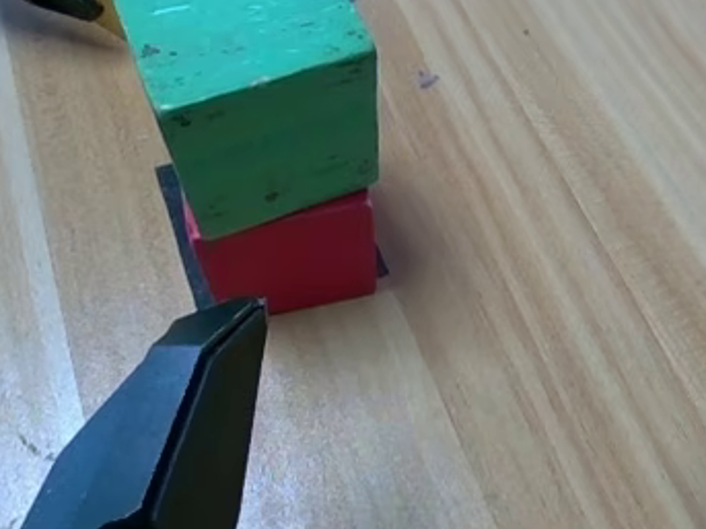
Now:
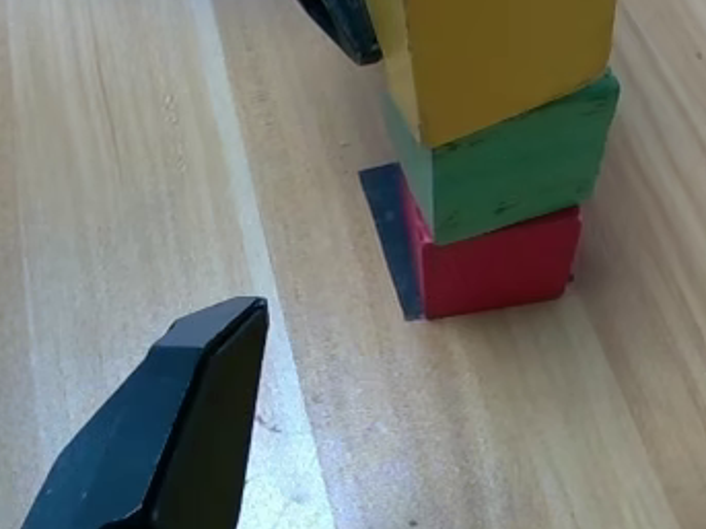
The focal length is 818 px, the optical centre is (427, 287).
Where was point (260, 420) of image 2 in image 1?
[32, 449]
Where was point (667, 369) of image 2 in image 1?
[489, 363]
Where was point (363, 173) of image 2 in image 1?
[159, 170]
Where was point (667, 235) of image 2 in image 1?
[491, 220]
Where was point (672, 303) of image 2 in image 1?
[494, 292]
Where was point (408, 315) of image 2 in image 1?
hidden
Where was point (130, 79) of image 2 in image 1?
out of view
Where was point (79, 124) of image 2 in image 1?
out of view
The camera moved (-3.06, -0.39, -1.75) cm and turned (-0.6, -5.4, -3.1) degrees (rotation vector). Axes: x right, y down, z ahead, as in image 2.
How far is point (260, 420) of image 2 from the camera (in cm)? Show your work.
In image 1: (32, 449)
Lens distortion: small
Without the rotation = (32, 449) rotated by (0.6, 5.4, 3.1) degrees = (116, 415)
Parallax in x = 116 - 260 = -144 px
Pixels from centre = 116 - 427 = -311 px
Depth = (focal length * move right - pixels from centre * move ahead) / parallax = (818 * (-3.06) - (-311) * (-1.75)) / (-144) = (-2503.08 - 544.25) / (-144) = -3047.33 / (-144) = 21.2 cm
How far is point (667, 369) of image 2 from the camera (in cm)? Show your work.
In image 1: (489, 363)
Lens distortion: small
Without the rotation = (489, 363) rotated by (0.6, 5.4, 3.1) degrees = (563, 361)
Parallax in x = 563 - 667 = -104 px
Pixels from centre = 563 - 427 = 136 px
Depth = (focal length * move right - pixels from centre * move ahead) / parallax = (818 * (-3.06) - 136 * (-1.75)) / (-104) = (-2503.08 - (-238)) / (-104) = -2265.08 / (-104) = 21.8 cm
